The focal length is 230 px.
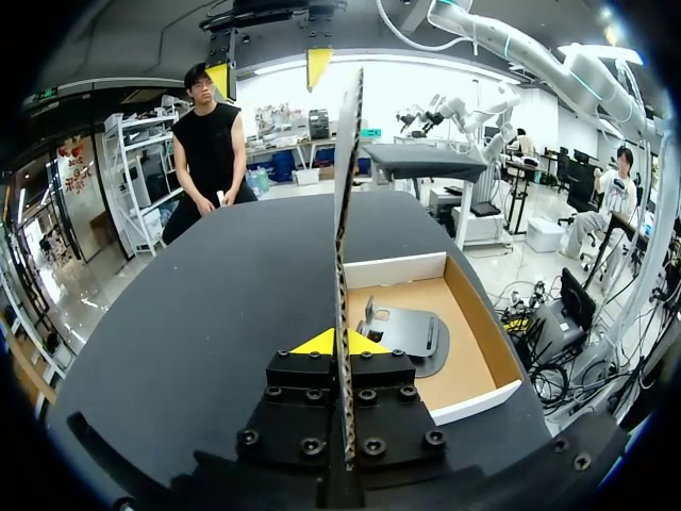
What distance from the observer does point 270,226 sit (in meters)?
0.500

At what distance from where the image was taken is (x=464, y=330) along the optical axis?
0.678 ft

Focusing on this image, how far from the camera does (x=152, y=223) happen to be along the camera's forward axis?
2117mm

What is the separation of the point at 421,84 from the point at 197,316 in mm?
5185

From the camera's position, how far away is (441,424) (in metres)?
0.127

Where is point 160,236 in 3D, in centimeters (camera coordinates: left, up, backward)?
(239.8, 17.5, -224.2)

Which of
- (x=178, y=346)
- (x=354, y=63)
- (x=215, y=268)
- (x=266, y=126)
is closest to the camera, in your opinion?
(x=178, y=346)

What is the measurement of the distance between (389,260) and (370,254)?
87 mm

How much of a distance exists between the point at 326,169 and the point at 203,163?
3.218 m

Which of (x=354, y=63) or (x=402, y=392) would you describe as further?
(x=354, y=63)

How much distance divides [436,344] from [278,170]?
4626mm

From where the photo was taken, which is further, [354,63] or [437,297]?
[354,63]

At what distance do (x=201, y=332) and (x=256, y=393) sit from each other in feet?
0.402

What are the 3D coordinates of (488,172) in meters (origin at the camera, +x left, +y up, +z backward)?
(-1.230, 0.649, -1.519)

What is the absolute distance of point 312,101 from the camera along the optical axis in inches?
155.78

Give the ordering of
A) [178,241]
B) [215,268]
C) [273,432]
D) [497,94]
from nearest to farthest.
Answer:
[273,432]
[215,268]
[178,241]
[497,94]

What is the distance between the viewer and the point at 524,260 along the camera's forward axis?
1493 mm

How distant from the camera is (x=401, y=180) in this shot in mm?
1282

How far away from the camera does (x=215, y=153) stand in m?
1.063

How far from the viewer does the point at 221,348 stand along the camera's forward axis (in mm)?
215

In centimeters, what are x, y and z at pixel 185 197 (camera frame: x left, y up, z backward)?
(91.1, 30.7, -105.2)

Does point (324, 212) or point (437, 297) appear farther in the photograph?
point (324, 212)

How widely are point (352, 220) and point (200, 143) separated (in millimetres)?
1137
